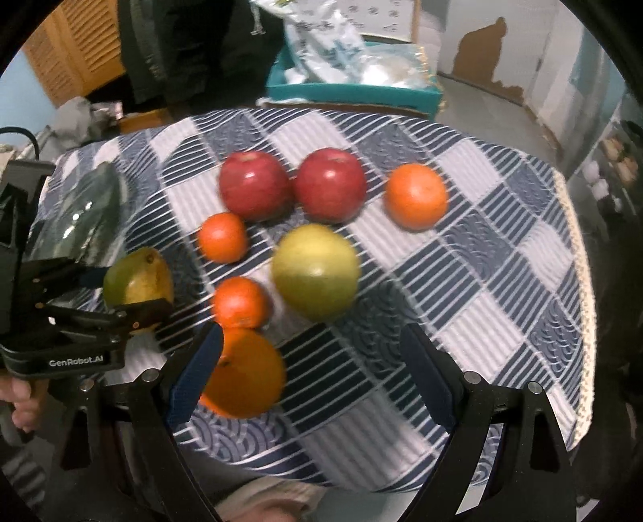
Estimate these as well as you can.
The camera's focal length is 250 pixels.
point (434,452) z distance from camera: 132 mm
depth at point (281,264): 172 mm
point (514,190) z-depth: 236 mm
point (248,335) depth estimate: 158 mm
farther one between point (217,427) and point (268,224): Point (268,224)
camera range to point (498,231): 223 mm
